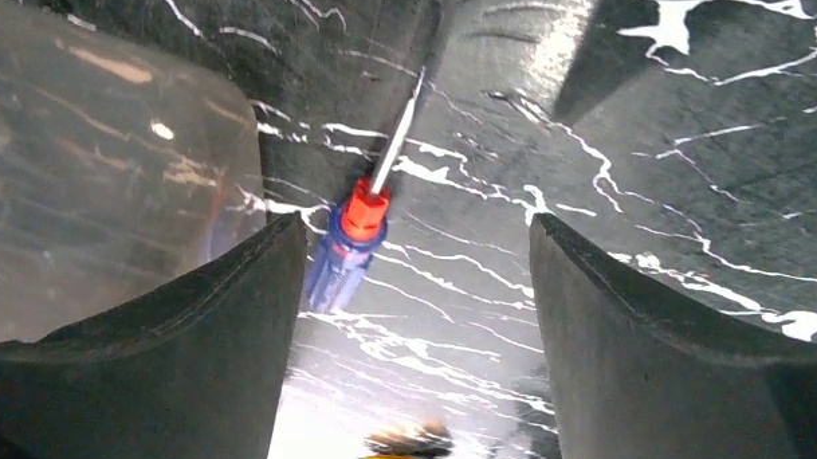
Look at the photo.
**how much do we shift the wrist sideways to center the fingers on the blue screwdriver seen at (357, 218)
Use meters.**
0.013 m to the left

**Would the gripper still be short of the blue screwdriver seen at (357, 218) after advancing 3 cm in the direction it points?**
no

